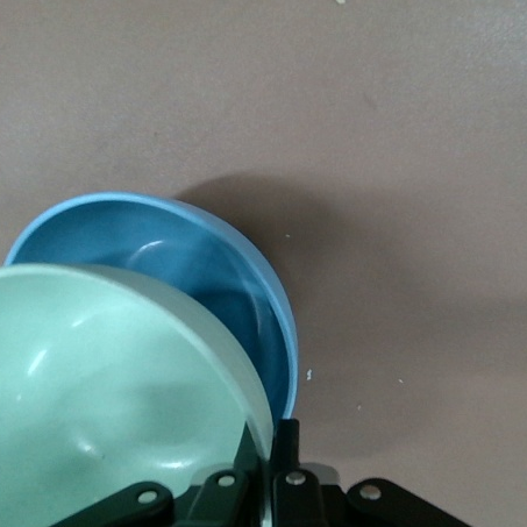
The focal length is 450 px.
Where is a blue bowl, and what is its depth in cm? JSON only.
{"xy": [190, 266], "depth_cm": 19.7}
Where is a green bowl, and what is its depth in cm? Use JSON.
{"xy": [78, 396], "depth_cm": 17.7}
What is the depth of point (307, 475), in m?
0.118
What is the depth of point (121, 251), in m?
0.194
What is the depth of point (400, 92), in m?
0.179
